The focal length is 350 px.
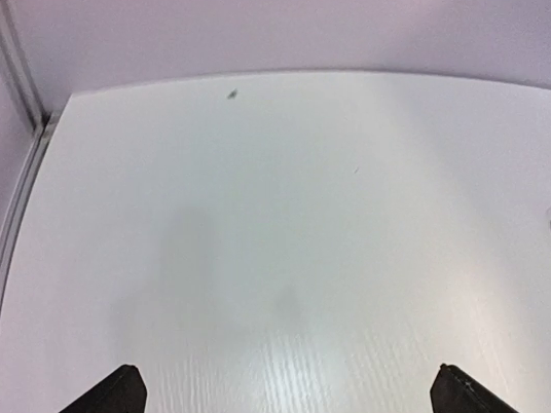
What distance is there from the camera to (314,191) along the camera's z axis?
337 mm

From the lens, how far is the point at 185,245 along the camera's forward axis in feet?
0.96

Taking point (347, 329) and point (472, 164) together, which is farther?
point (472, 164)

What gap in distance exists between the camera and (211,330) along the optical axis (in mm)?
248

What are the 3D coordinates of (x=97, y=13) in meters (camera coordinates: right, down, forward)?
(-0.226, -0.242, 0.356)

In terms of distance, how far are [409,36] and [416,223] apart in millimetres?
309

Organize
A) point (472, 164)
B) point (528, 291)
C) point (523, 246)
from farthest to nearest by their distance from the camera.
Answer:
point (472, 164) > point (523, 246) > point (528, 291)

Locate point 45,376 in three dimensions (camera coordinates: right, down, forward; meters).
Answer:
(-0.181, 0.132, 0.210)

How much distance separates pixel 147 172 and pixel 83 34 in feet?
0.74

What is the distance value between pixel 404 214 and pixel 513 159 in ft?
0.70

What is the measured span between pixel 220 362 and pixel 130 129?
11.25 inches

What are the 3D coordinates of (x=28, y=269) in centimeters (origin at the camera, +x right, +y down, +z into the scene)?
(-23.0, 5.8, 26.6)

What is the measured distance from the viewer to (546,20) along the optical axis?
0.43 metres

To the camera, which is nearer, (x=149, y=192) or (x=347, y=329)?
(x=347, y=329)

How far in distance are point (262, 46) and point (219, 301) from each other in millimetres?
343

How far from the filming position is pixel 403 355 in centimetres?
23.9

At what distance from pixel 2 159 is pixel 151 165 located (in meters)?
0.22

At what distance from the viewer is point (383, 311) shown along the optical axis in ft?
0.86

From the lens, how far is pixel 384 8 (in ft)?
1.36

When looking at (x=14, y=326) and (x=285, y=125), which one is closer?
(x=14, y=326)

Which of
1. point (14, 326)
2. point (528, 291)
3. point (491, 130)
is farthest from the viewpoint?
point (491, 130)

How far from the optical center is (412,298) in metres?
0.27

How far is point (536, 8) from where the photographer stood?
413mm
